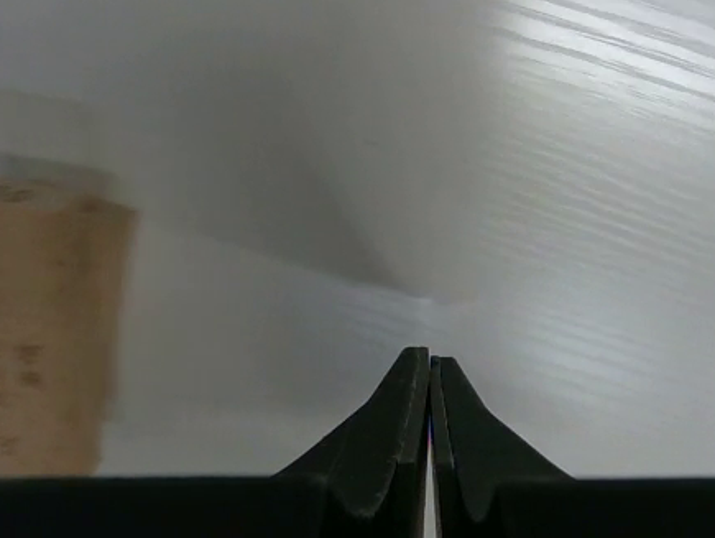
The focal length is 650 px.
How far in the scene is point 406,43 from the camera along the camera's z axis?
14.0 cm

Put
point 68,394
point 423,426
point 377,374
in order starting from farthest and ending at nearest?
point 377,374 > point 68,394 > point 423,426

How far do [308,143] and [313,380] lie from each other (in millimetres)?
66

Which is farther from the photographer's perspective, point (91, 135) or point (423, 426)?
point (91, 135)

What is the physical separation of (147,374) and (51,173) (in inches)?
2.29

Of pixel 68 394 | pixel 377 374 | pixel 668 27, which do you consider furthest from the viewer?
pixel 377 374

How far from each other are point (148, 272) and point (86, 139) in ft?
0.115

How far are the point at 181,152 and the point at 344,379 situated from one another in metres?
0.072

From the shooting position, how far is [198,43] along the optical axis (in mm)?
146

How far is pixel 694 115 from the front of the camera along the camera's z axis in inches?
5.48

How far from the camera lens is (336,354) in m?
0.176

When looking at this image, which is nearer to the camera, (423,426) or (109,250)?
(423,426)

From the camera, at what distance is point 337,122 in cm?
14.9

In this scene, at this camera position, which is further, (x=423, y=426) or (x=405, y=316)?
(x=405, y=316)

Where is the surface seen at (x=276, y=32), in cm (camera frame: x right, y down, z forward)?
(-1.7, -5.1, 14.3)

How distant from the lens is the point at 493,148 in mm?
148

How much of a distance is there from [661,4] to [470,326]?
3.47 inches

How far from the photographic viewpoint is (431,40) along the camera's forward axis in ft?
0.458

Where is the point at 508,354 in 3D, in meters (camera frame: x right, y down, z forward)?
(0.041, 0.023, 0.171)

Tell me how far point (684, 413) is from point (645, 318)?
0.035 metres

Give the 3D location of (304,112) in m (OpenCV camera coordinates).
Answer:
(-0.012, -0.035, 0.149)

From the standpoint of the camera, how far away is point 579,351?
168 millimetres

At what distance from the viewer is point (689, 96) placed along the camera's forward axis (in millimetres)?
138
